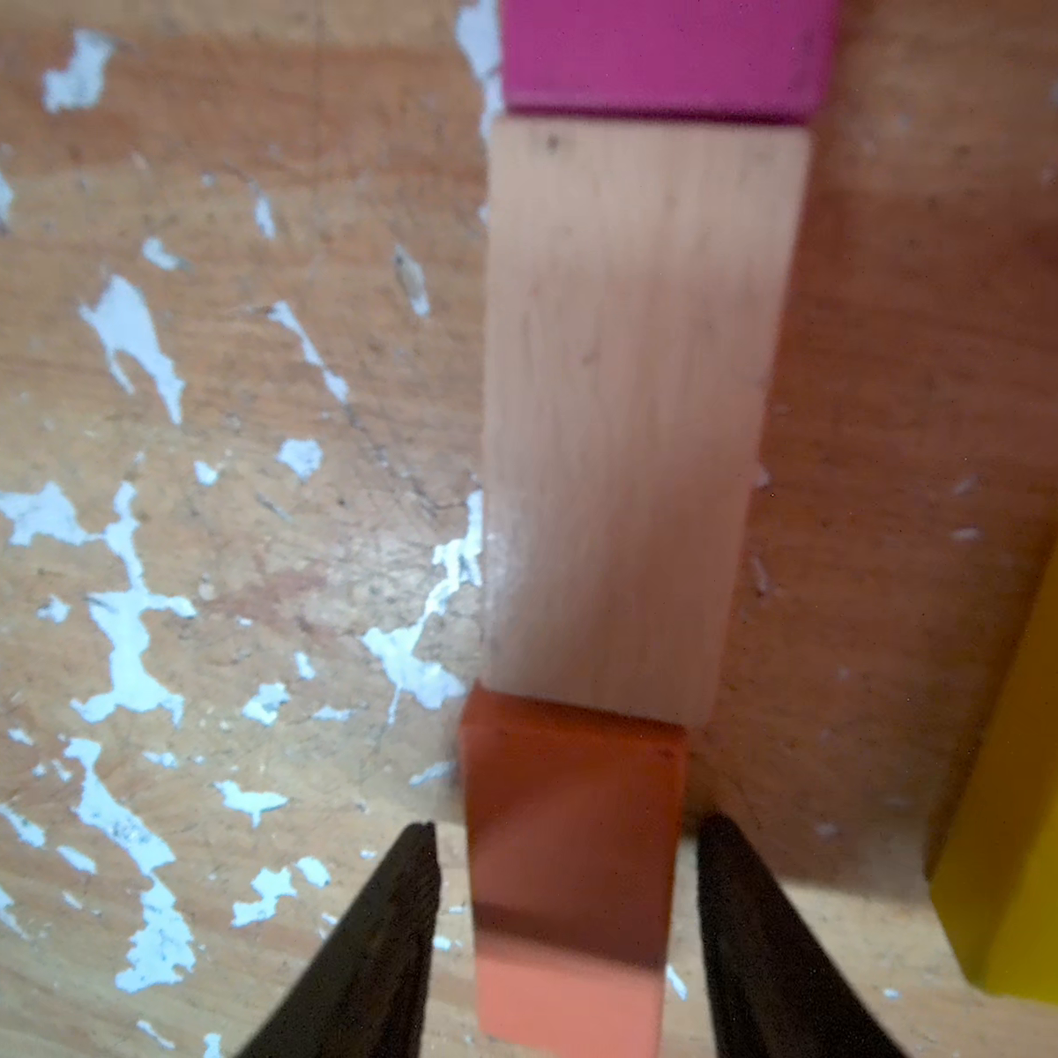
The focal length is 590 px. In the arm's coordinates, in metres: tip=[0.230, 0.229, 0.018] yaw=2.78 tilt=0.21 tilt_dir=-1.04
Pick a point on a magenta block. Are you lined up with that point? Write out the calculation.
Magenta block: pixel (622, 56)
Going straight down, the gripper lands at: (576, 854)
Error right in the picture: about 0.005 m
Error up in the picture: about 0.097 m
Picture right, in the arm's axes = (cos(yaw), sin(yaw)) = (cos(2.78), sin(2.78)) = (-0.935, 0.354)
Picture up, in the arm's axes = (-sin(yaw), cos(yaw)) = (-0.354, -0.935)
Move = error right * picture right + error up * picture up = 0.005 * (-0.935, 0.354) + 0.097 * (-0.354, -0.935) = (-0.039, -0.089) m
Target = tip + move = (0.230, 0.229) + (-0.039, -0.089) = (0.191, 0.140) m
Distance to move = sqrt((-0.039)^2 + (-0.089)^2) = 0.097 m
Lined up (within 0.02 m)? 0.097 >= 0.02, so no
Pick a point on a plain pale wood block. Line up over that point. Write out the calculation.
Plain pale wood block: pixel (639, 218)
Going straight down, the gripper lands at: (576, 854)
Error right in the picture: about 0.006 m
Error up in the picture: about 0.085 m
Picture right, in the arm's axes = (cos(yaw), sin(yaw)) = (cos(2.78), sin(2.78)) = (-0.935, 0.354)
Picture up, in the arm's axes = (-sin(yaw), cos(yaw)) = (-0.354, -0.935)
Move = error right * picture right + error up * picture up = 0.006 * (-0.935, 0.354) + 0.085 * (-0.354, -0.935) = (-0.036, -0.077) m
Target = tip + move = (0.230, 0.229) + (-0.036, -0.077) = (0.194, 0.152) m
Distance to move = sqrt((-0.036)^2 + (-0.077)^2) = 0.085 m
Lined up before moving (within 0.02 m)? 0.085 >= 0.02, so no
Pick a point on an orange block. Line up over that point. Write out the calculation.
Orange block: pixel (575, 777)
Going straight down, the gripper lands at: (576, 854)
Error right in the picture: about 0.001 m
Error up in the picture: about 0.023 m
Picture right, in the arm's axes = (cos(yaw), sin(yaw)) = (cos(2.78), sin(2.78)) = (-0.935, 0.354)
Picture up, in the arm's axes = (-sin(yaw), cos(yaw)) = (-0.354, -0.935)
Move = error right * picture right + error up * picture up = 0.001 * (-0.935, 0.354) + 0.023 * (-0.354, -0.935) = (-0.009, -0.021) m
Target = tip + move = (0.230, 0.229) + (-0.009, -0.021) = (0.221, 0.208) m
Distance to move = sqrt((-0.009)^2 + (-0.021)^2) = 0.023 m
Lined up before moving (within 0.02 m)? 0.023 >= 0.02, so no
